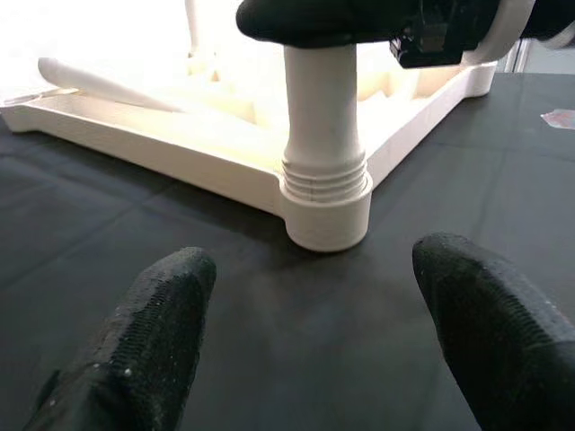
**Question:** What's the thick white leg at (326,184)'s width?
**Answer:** That'd be about 3.9 cm.

